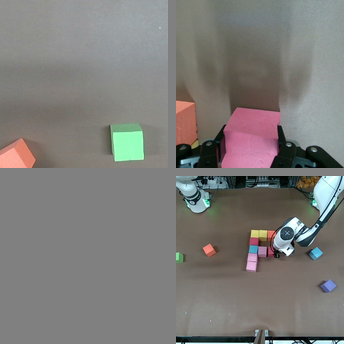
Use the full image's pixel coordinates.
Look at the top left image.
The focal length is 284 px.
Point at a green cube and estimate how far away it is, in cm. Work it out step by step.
Location: (127, 141)
Edges: (126, 123), (129, 161)
Span in pixels = √((129 - 126)² + (161 - 123)²) = 38 px
True span ≈ 7.5 cm
Distance from the camera = focal length × true span / span in pixels = 284 × 7.5 / 38 = 56.1 cm
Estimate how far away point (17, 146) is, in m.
0.58
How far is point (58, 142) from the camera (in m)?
0.61
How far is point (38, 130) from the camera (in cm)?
61.1
